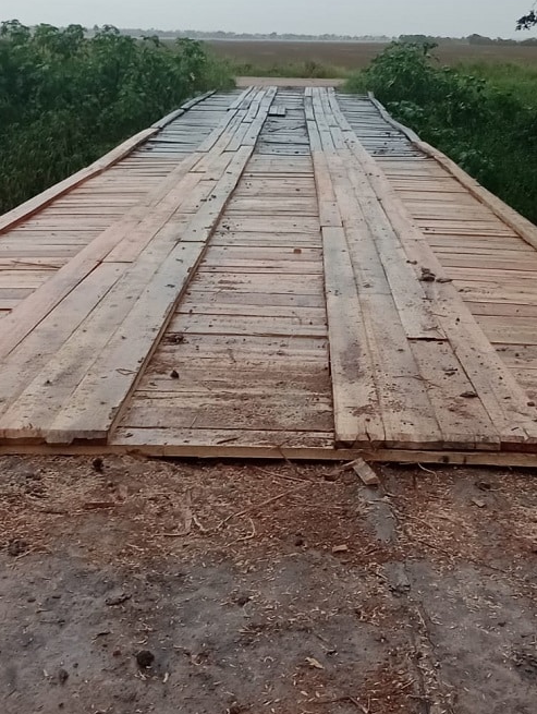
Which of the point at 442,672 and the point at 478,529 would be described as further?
the point at 478,529

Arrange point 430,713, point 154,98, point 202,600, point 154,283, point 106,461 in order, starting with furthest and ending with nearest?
point 154,98
point 154,283
point 106,461
point 202,600
point 430,713

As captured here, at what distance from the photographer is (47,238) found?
513cm

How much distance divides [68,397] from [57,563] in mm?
859

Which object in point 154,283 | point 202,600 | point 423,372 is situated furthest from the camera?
point 154,283

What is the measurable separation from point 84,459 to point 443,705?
135cm

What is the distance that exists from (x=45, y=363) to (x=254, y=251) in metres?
1.98

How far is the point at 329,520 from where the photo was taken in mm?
2271

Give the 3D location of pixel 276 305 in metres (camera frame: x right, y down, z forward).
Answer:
(0.03, -0.23, 3.91)

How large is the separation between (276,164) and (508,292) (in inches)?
159

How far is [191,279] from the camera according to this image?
429cm

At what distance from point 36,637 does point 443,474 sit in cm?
128

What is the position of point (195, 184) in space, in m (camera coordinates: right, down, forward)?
(-0.56, -1.32, 6.68)

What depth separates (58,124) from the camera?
1199cm

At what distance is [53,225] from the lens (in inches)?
217

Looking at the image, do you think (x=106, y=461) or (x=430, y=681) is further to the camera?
(x=106, y=461)

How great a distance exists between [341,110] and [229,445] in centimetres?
1115

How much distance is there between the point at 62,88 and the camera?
12.7 m

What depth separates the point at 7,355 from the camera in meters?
3.18

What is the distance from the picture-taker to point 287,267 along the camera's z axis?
454cm

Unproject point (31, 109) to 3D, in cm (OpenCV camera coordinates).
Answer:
(-339, -351, 1245)

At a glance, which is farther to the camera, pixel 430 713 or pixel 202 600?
pixel 202 600

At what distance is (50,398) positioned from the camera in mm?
2823
